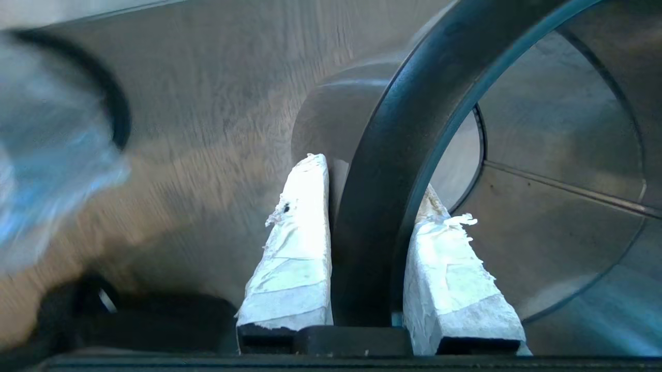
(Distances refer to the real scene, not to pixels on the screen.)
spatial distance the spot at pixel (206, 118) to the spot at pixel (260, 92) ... 10.8 cm.
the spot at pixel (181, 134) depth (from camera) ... 58.7 cm.
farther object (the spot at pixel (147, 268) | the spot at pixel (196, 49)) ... The spot at pixel (147, 268).
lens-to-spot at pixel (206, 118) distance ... 59.0 cm.
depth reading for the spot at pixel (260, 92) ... 60.0 cm.
